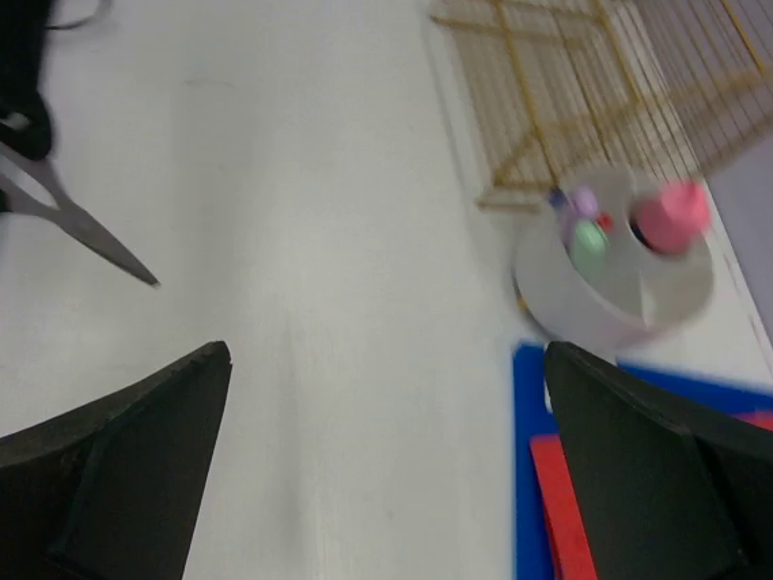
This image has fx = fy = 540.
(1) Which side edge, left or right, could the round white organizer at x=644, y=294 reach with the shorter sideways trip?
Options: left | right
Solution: right
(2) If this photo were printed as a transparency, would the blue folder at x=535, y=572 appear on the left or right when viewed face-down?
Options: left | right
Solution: left
